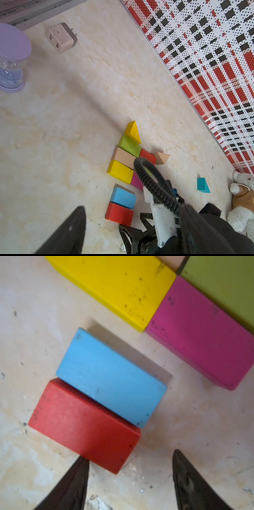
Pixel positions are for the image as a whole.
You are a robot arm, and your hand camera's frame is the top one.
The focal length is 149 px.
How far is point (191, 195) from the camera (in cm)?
51.4
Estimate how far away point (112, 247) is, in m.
0.304
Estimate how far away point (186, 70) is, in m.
0.626
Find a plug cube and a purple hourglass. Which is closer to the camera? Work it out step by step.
Plug cube: pixel (62, 37), depth ~ 30.5 cm
Purple hourglass: pixel (7, 58), depth ~ 17.7 cm
Comparison: 17.7 < 30.5
Answer: purple hourglass
